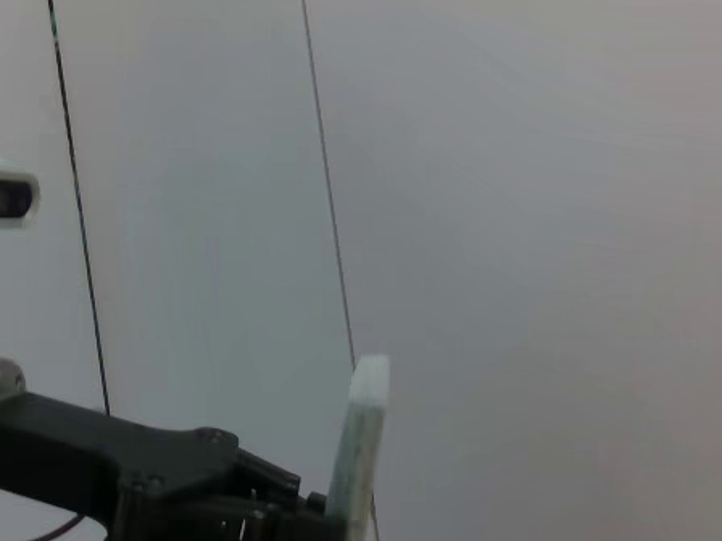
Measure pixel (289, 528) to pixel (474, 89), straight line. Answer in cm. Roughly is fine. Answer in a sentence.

The direct distance between pixel (289, 528) and pixel (474, 89) works out to 34 cm.

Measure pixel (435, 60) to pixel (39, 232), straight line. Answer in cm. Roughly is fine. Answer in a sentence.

The direct distance between pixel (435, 60) and pixel (39, 232) works out to 53 cm.

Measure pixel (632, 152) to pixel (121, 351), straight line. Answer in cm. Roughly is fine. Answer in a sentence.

The direct distance between pixel (632, 152) and pixel (121, 351) works out to 61 cm.

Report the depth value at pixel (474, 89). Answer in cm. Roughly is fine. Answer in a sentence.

Looking through the camera, pixel (474, 89) is about 63 cm away.

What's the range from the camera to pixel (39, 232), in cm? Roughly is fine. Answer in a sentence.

The camera is separated from pixel (39, 232) by 100 cm.

